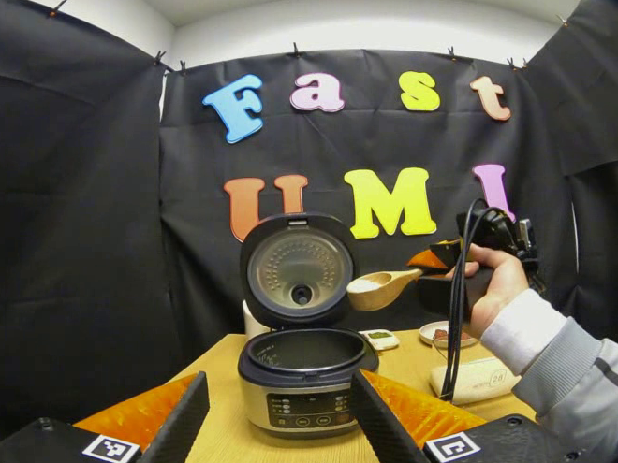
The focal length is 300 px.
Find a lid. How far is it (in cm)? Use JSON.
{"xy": [295, 252], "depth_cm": 57.4}
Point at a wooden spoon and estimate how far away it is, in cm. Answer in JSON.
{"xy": [375, 289], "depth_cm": 42.6}
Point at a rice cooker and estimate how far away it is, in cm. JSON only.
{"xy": [300, 359], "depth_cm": 55.4}
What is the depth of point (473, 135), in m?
1.11
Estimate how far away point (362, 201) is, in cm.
117.8
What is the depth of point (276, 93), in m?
1.25
